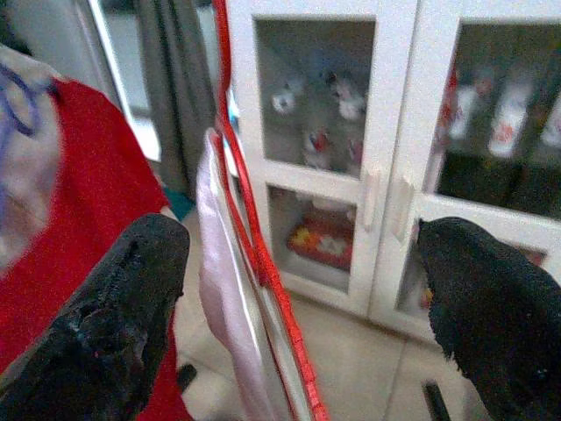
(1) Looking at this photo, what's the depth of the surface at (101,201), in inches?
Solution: Roughly 13.1 in
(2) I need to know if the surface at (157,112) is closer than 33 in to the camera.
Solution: No
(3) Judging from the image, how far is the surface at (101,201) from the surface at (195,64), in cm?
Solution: Roughly 87.9 cm
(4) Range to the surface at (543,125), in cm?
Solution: Roughly 61.2 cm
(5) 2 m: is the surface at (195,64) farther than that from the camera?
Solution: No
